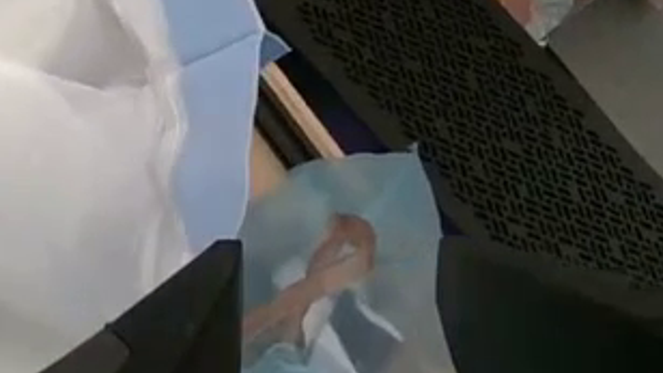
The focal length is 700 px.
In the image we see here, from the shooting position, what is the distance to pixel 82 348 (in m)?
0.068

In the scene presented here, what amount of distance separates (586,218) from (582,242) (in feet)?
0.090

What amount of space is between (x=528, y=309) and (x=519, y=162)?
68.7 centimetres

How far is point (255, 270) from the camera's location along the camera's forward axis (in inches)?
16.07

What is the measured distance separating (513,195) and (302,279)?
0.395 metres

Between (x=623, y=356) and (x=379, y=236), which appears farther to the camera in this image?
(x=379, y=236)

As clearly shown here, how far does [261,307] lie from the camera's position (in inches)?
15.04

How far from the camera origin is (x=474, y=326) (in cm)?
9.5

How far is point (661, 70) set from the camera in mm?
1636

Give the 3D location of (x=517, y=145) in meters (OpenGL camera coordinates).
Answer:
(0.194, 0.044, -0.752)

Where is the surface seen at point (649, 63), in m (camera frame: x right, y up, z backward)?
(0.717, 0.281, -1.628)

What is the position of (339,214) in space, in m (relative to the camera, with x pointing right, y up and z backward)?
(0.004, -0.017, -0.444)

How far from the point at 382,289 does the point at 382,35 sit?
0.393 metres

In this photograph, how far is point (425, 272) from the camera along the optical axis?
1.424ft

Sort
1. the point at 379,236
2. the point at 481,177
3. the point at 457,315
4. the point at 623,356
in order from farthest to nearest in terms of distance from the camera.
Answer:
the point at 481,177 > the point at 379,236 > the point at 457,315 > the point at 623,356

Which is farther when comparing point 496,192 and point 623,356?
point 496,192

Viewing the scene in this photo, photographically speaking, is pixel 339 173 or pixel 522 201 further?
pixel 522 201

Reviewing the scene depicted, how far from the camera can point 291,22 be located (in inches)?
27.78

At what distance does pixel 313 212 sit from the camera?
446mm

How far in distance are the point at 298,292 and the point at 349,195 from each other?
0.095m

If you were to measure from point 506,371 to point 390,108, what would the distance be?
637 millimetres

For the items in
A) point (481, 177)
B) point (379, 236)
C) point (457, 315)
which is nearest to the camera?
point (457, 315)

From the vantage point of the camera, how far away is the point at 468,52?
76.8 cm
